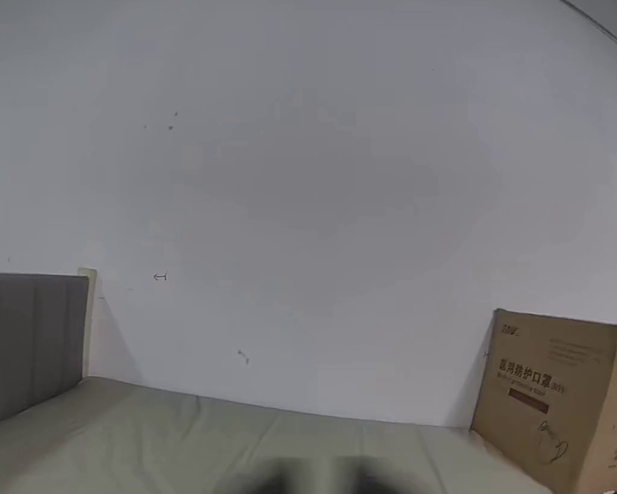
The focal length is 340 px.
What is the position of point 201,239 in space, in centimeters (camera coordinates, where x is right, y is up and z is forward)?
(-36.7, 3.3, 114.6)

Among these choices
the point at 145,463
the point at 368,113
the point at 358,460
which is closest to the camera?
the point at 145,463

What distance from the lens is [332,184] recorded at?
3.963ft

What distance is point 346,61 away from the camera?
4.187 ft

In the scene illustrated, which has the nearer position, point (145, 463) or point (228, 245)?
point (145, 463)

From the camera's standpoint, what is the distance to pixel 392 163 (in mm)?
1238

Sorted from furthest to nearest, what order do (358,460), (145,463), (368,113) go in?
1. (368,113)
2. (358,460)
3. (145,463)

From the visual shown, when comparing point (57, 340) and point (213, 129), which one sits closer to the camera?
point (57, 340)

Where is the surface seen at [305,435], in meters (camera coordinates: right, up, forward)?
(-0.010, -0.542, 0.885)

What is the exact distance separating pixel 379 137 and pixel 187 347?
1.027 m

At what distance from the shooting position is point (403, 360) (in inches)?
45.57

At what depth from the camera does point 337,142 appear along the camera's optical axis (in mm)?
1229

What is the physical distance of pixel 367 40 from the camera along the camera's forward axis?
1.300 meters

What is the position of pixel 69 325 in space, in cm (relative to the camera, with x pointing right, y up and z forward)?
(-76.6, -20.9, 90.3)

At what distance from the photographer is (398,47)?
4.298ft

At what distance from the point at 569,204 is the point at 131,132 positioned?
1.880 metres

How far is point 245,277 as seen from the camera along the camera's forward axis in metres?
1.144

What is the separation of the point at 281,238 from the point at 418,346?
62.8cm

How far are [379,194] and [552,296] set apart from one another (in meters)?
0.893

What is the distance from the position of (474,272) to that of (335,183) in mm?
624

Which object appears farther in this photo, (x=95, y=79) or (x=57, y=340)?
(x=95, y=79)

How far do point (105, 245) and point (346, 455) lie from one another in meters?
1.066

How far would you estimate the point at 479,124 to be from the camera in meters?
1.298
